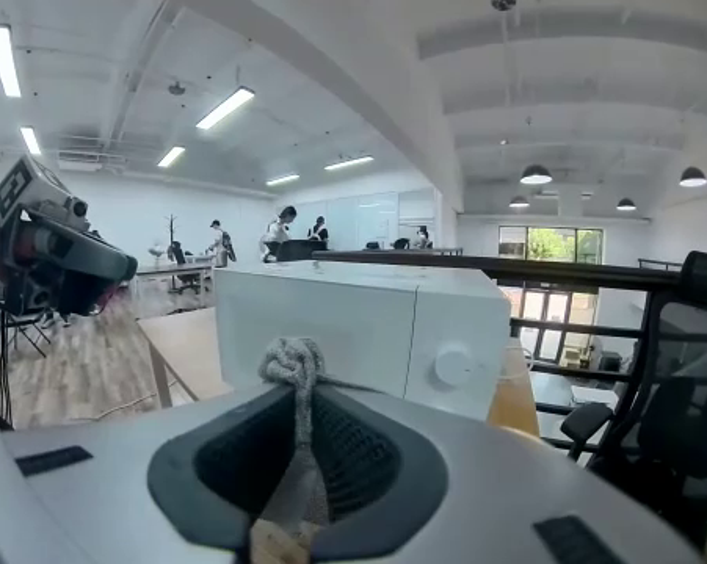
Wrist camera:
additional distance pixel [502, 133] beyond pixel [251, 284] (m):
3.72
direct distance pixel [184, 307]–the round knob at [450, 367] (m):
4.33
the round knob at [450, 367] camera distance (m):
0.25
